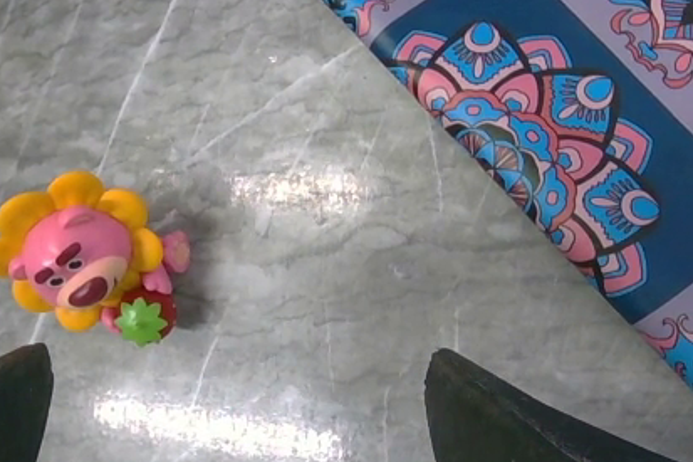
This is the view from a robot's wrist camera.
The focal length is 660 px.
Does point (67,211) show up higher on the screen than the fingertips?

Yes

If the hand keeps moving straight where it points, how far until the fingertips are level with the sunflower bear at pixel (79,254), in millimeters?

58 millimeters

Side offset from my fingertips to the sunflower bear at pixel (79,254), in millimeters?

Left: 51 millimeters

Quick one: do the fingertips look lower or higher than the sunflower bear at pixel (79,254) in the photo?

Lower

